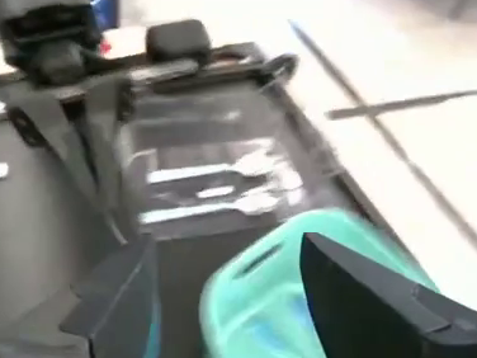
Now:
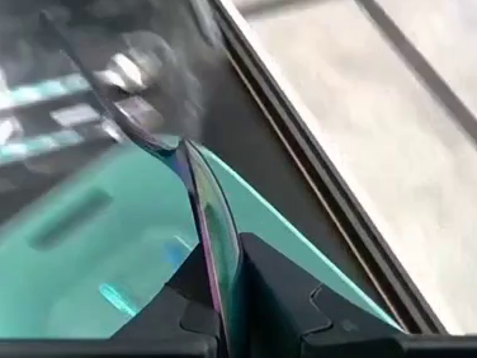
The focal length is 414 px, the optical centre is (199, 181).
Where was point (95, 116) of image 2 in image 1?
[227, 193]
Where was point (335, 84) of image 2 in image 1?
hidden
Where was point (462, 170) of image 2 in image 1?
[467, 278]
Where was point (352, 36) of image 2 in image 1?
[364, 150]
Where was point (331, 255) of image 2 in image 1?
hidden
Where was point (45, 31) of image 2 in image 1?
[181, 126]
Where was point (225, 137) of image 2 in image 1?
hidden
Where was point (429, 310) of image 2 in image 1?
out of view
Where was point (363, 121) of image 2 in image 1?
hidden
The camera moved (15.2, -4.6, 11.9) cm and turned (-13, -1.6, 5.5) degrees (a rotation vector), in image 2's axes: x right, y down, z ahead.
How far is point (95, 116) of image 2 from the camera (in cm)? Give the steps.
Match in image 1: (227, 193)
Lens distortion: small
Without the rotation = (227, 193) rotated by (13, 1.6, -5.5) degrees = (236, 95)
Disparity in x = 236 - 95 = 141 px
Pixels from centre = 236 - 199 = 37 px
Depth = (focal length · move right - pixels from centre · move ahead) / disparity = (414 · 15.2 - 37 · 11.9) / 141 = (6292.8 - 440.3) / 141 = 5852.5 / 141 = 41.5 cm
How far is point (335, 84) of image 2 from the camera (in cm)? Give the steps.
Match in image 1: hidden, so can't triangulate
Depth ≈ 153.9 cm
